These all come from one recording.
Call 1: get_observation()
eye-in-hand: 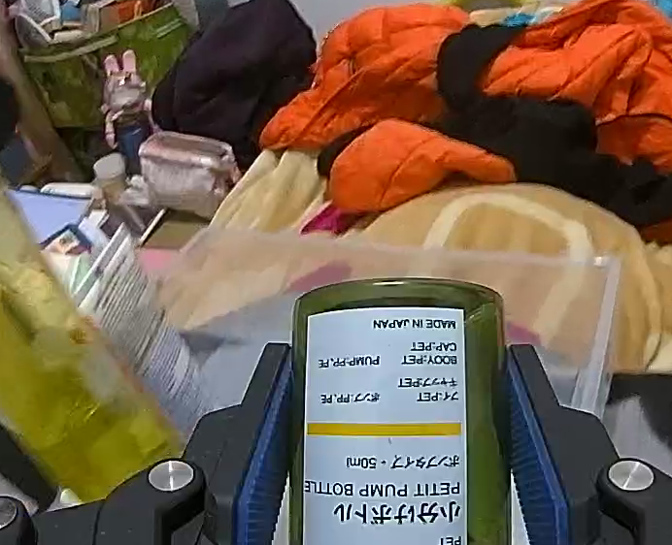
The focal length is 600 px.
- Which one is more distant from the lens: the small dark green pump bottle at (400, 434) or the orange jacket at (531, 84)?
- the orange jacket
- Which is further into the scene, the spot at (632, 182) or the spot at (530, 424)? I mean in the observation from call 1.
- the spot at (632, 182)
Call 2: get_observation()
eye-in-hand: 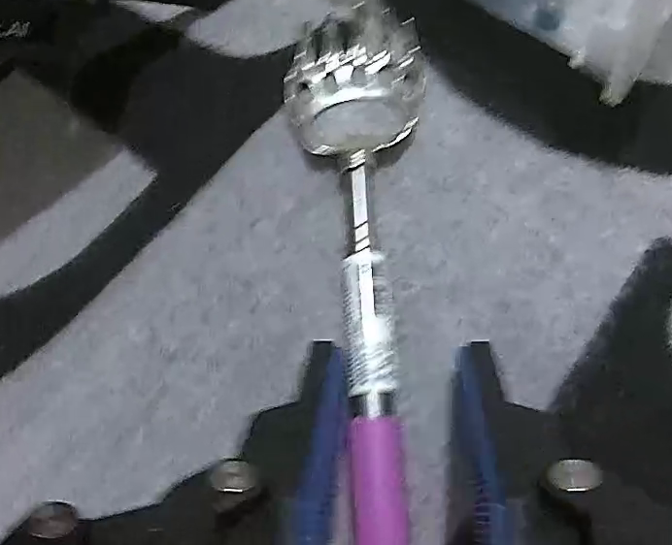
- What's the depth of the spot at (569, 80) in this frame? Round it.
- about 0.15 m
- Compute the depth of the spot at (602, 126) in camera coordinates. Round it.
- about 0.15 m
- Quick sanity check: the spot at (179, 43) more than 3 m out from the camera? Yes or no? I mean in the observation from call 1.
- no
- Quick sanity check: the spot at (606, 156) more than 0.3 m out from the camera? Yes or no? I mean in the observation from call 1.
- yes
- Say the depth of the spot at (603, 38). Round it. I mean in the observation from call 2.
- about 0.14 m
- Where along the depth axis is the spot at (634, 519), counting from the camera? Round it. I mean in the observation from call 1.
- about 0.07 m
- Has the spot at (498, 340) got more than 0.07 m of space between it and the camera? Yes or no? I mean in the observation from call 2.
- yes
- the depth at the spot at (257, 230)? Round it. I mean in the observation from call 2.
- about 0.15 m
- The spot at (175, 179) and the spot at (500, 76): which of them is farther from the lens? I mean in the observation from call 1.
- the spot at (175, 179)
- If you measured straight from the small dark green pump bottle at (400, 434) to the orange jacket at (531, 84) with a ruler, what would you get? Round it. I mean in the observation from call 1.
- about 0.66 m
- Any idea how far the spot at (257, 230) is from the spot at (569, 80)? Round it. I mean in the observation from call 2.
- about 0.09 m
